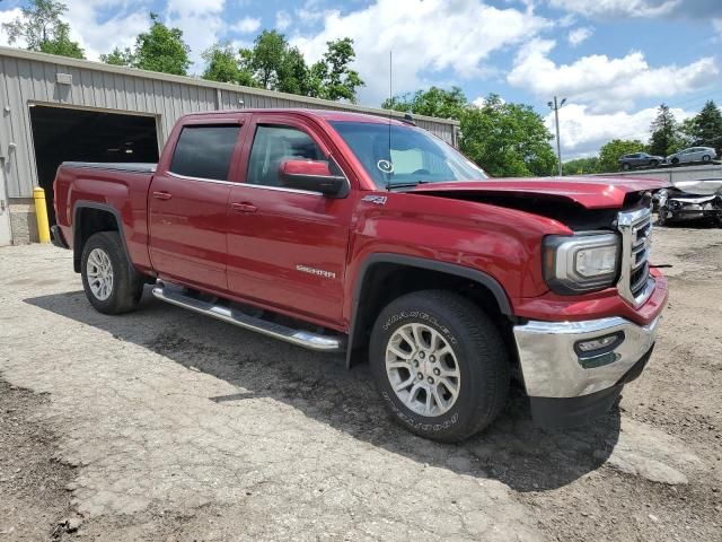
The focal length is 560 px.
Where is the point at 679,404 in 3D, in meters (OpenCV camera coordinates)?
(2.16, 0.91, 3.77)

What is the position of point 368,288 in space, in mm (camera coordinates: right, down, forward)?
(45, 107, 3400)

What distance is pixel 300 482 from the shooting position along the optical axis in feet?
9.13

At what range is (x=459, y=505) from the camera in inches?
103

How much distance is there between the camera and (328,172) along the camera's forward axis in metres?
3.53

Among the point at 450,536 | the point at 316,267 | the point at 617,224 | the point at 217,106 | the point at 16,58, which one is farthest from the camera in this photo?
the point at 217,106

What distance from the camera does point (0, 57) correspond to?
39.3ft

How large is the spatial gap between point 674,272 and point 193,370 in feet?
24.8

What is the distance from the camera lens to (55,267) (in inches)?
368

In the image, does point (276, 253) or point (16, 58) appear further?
point (16, 58)

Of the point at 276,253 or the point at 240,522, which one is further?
the point at 276,253

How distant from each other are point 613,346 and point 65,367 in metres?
3.89

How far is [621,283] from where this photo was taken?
2.87 meters

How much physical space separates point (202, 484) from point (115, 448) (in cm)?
67

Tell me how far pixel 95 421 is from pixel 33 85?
1204cm

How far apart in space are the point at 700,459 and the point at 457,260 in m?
1.77

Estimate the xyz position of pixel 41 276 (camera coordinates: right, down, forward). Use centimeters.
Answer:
(-489, 8, 849)

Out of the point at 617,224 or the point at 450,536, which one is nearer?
the point at 450,536

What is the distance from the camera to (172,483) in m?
2.76

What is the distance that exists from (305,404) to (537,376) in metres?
1.64

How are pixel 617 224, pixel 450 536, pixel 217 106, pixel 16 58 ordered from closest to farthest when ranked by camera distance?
1. pixel 450 536
2. pixel 617 224
3. pixel 16 58
4. pixel 217 106

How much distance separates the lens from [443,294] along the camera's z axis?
3129 millimetres

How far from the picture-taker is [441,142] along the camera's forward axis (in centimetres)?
463
